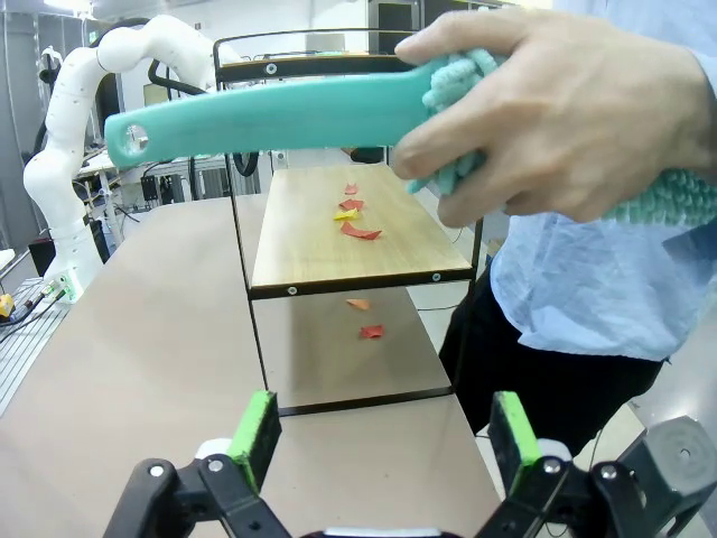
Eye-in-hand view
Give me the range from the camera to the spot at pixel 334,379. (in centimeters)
46.5
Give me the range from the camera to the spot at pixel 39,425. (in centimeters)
37.0
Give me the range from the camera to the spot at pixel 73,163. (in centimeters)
76.8
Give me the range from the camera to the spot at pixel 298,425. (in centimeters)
40.4
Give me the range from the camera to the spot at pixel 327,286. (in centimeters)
34.4
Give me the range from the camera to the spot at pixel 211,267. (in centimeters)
71.9
